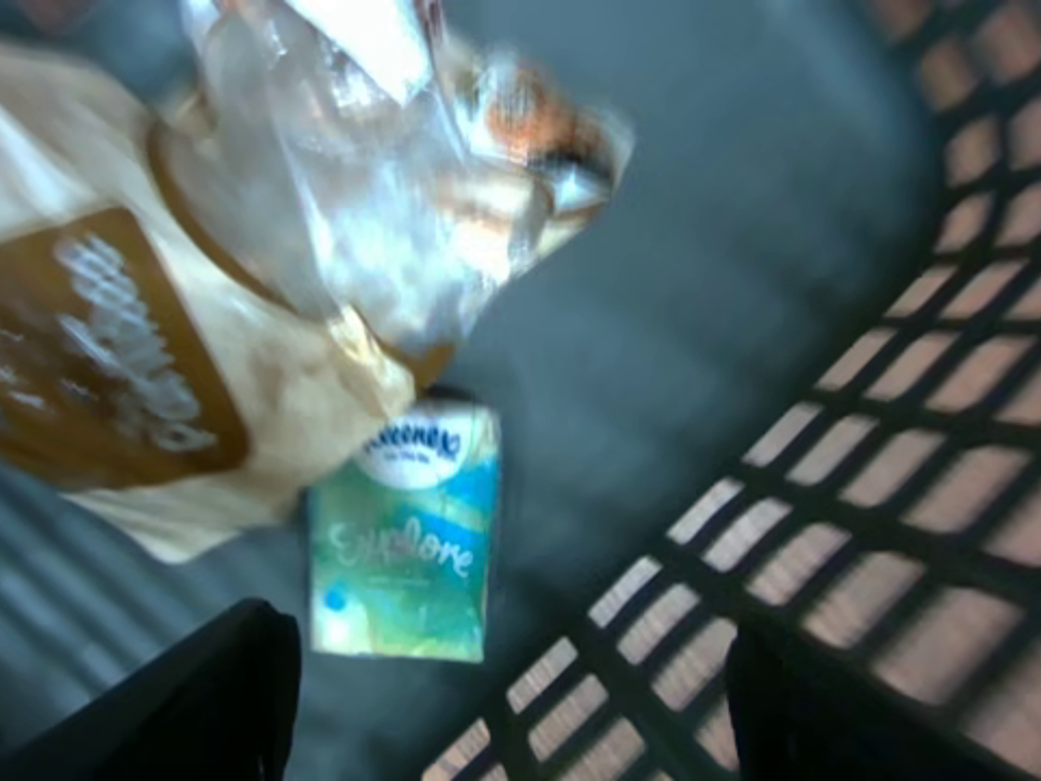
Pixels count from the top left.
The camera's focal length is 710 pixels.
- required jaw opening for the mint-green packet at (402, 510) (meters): 0.054
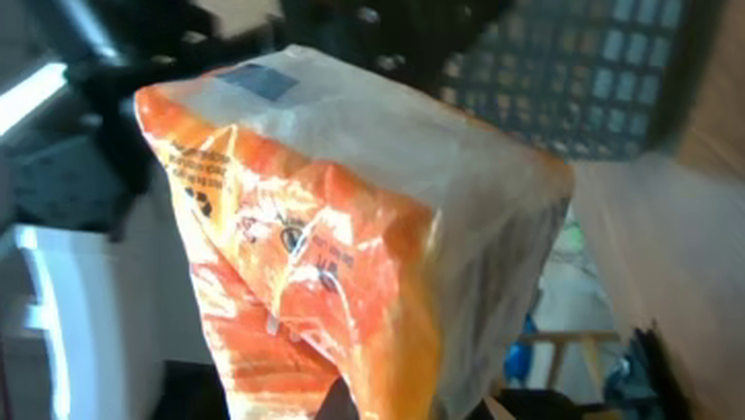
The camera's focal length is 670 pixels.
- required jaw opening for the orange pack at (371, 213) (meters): 0.048
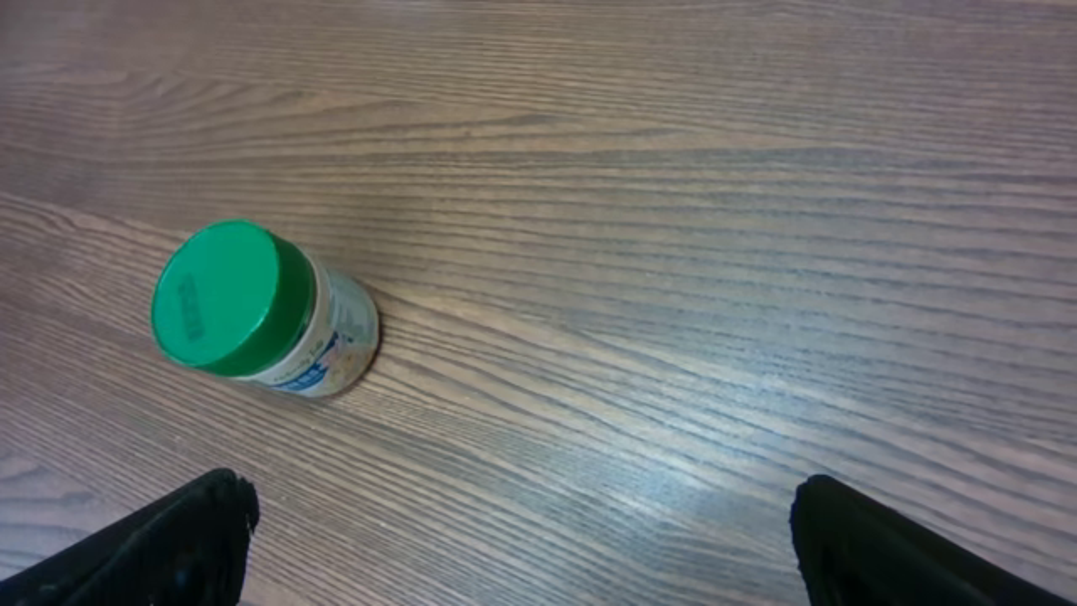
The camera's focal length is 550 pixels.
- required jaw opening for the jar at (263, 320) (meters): 0.061
